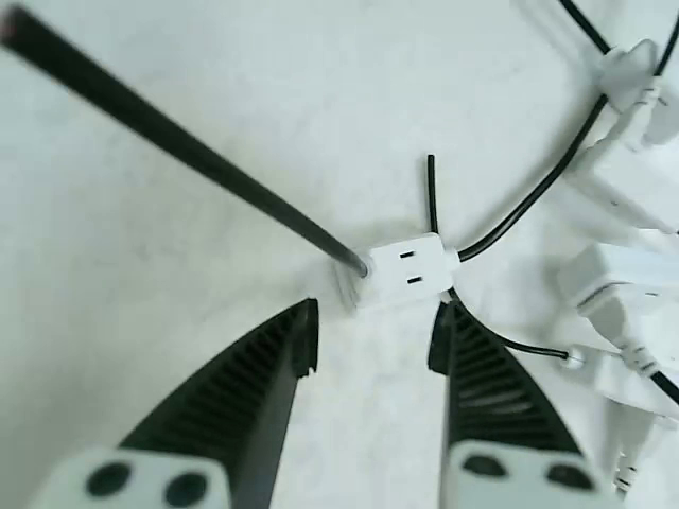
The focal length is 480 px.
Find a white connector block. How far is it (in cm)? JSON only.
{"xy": [411, 269], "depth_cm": 21.0}
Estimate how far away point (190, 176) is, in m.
0.227
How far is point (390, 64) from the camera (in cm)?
25.3
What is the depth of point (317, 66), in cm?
24.7
